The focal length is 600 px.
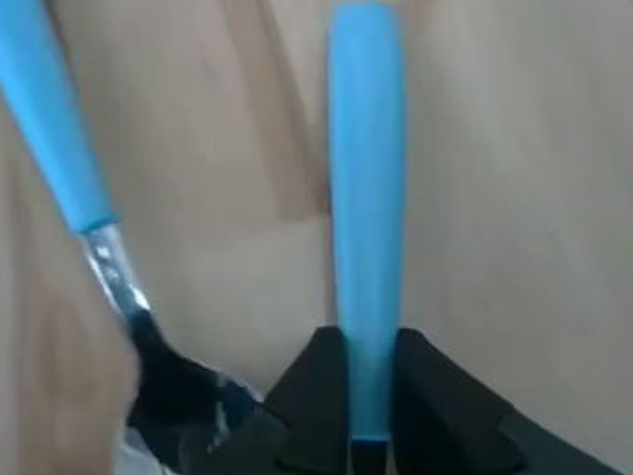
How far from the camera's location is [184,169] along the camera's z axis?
0.09 m

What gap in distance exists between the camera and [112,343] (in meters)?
0.09

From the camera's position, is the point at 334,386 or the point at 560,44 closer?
the point at 334,386

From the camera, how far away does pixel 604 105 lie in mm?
107

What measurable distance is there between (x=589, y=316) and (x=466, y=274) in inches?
0.87

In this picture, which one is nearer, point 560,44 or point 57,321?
point 57,321

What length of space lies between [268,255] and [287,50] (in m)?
0.04

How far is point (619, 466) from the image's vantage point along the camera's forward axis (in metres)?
0.09

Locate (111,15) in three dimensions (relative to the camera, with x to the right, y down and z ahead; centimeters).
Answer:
(-3.3, -3.6, 9.6)

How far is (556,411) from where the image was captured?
0.304 feet

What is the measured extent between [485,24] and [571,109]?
0.02 m

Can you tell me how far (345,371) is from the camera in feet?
0.28

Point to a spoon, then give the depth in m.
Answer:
(362, 231), 0.088 m

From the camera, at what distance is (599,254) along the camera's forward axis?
100 mm

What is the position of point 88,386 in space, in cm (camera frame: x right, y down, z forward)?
(-3.4, 2.2, 8.7)

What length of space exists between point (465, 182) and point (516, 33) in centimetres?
3.0

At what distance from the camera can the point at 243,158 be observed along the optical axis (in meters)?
0.10
